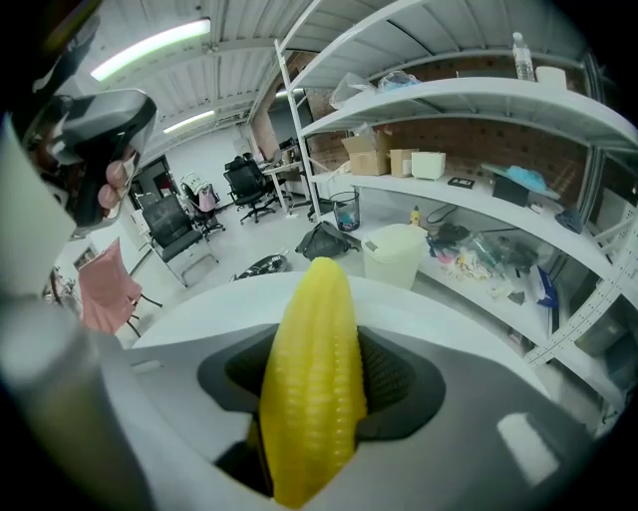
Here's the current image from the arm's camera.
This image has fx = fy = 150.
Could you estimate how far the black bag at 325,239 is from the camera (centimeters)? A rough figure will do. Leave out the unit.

128

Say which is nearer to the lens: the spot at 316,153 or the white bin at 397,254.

white bin at 397,254

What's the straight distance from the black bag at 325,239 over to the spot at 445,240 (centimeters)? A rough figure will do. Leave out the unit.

89

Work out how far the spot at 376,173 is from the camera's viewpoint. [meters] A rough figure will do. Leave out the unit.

0.79

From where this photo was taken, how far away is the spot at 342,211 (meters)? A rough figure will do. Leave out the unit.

1.11

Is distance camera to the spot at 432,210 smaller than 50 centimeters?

No

